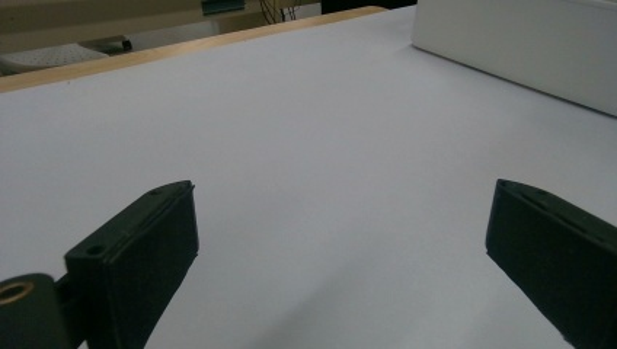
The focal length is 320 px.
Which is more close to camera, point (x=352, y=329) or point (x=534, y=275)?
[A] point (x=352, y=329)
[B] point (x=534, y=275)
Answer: B
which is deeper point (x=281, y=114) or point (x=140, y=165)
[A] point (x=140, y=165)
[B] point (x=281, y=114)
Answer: B
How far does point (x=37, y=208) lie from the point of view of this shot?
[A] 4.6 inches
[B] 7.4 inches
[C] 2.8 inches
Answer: B
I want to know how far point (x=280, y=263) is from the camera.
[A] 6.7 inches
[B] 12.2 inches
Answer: A
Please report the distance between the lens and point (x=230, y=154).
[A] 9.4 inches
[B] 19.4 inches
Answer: A
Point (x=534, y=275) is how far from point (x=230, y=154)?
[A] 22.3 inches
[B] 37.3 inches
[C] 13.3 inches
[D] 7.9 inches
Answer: D
